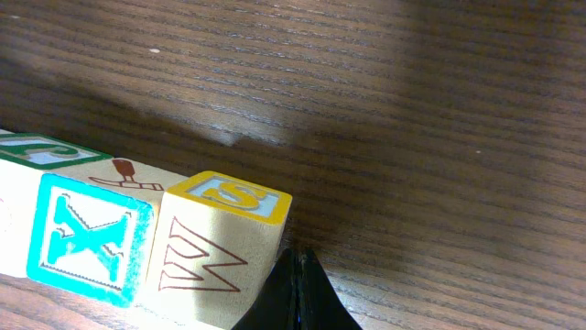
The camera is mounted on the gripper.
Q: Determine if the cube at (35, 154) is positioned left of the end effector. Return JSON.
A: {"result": true}
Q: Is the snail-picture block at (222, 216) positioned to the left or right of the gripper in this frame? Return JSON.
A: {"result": "left"}
